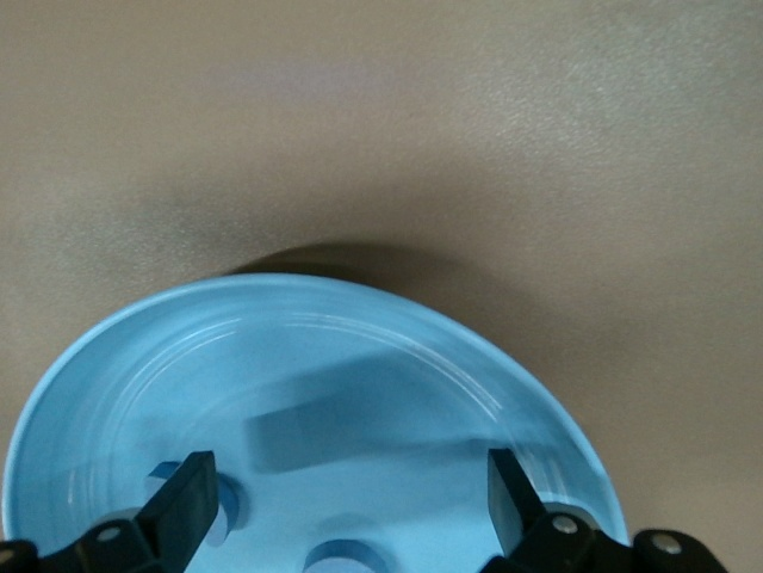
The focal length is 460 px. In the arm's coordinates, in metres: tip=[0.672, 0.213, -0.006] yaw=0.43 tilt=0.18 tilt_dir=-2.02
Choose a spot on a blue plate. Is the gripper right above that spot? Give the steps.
Blue plate: at (359, 346)
Where the gripper would land: (353, 456)
Gap right in the picture ≈ 0.005 m
Gap up in the picture ≈ 0.044 m
Picture right, in the arm's axes = (cos(yaw), sin(yaw)) = (cos(0.43), sin(0.43)) = (0.909, 0.417)
Picture up, in the arm's axes = (-sin(yaw), cos(yaw)) = (-0.417, 0.909)
Move = gap right × picture right + gap up × picture up = 0.005 × (0.909, 0.417) + 0.044 × (-0.417, 0.909) = (-0.014, 0.042) m
New position = tip + move = (0.672, 0.213) + (-0.014, 0.042) = (0.658, 0.255) m
Length of the move = √((-0.014)² + 0.042²) = 0.044 m
Lined up (within 0.02 m)? 0.044 ≥ 0.02, so no
